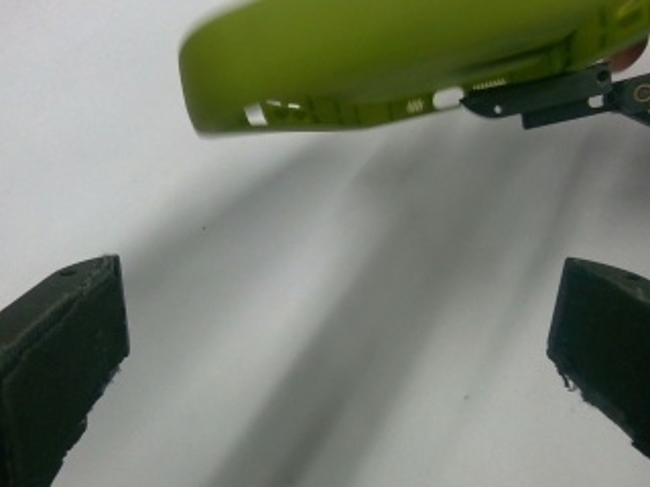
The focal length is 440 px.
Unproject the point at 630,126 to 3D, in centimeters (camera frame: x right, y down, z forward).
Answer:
(17.1, -6.6, 25.6)

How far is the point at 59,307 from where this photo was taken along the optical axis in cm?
6.7

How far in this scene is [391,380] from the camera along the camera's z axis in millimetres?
171

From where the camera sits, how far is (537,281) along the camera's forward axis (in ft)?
0.658

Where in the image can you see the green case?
[397, 61]

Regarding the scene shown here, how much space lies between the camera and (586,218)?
8.71 inches

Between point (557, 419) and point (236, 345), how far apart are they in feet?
0.414

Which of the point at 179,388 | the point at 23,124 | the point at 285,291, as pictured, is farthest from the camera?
the point at 23,124

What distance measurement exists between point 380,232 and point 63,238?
0.137 meters

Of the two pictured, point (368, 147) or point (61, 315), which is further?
point (368, 147)

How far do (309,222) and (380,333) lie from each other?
0.058 metres

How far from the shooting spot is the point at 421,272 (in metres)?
0.195

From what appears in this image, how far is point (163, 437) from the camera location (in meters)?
0.150

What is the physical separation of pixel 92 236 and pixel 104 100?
8.0 cm

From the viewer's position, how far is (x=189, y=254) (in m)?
0.183

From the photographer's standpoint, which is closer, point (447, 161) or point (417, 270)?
point (417, 270)

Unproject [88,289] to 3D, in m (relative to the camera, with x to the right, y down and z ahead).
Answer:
(-0.041, 0.008, 0.074)

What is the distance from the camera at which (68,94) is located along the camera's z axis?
8.46 inches
